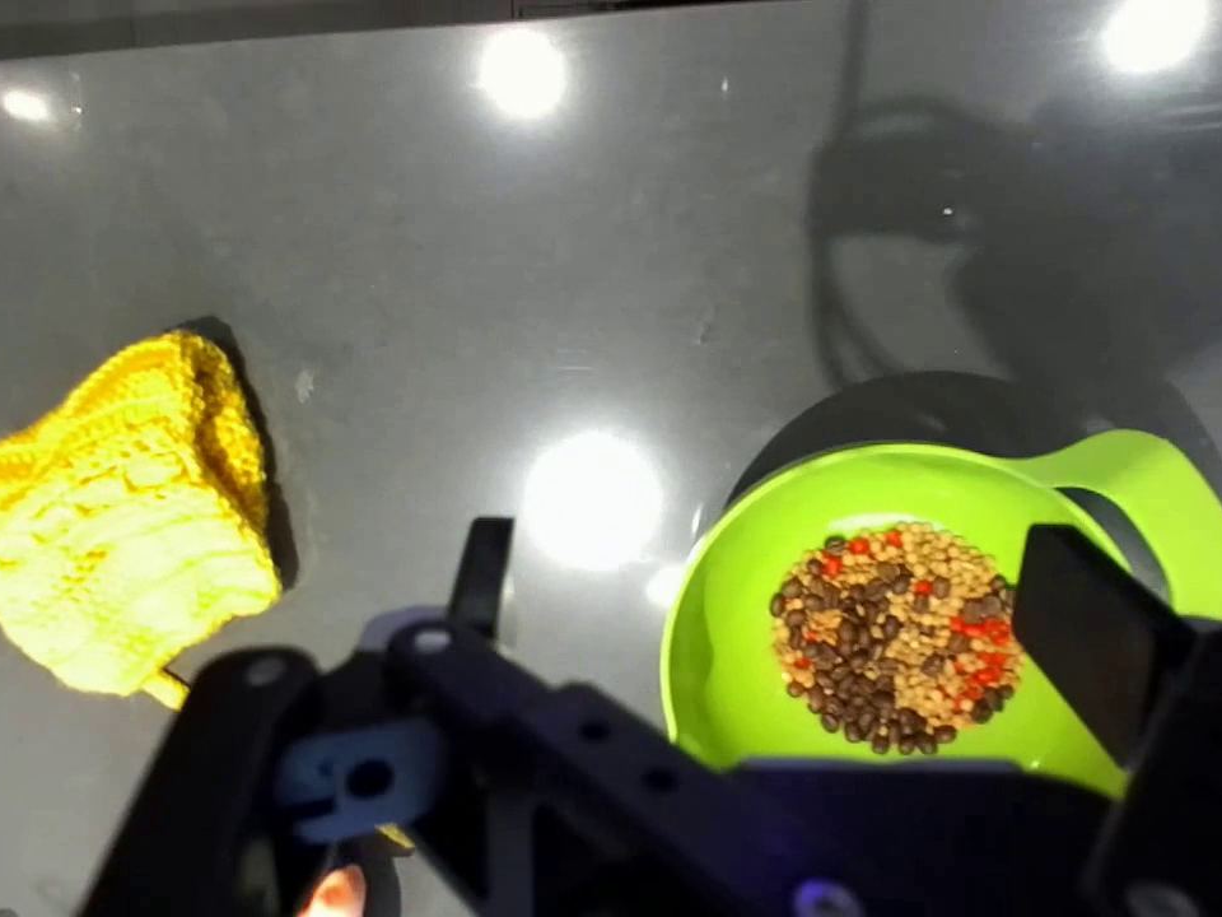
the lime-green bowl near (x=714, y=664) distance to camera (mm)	429
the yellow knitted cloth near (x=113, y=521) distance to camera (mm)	464
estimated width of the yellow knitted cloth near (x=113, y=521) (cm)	16.7
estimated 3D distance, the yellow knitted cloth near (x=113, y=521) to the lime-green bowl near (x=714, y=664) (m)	0.303
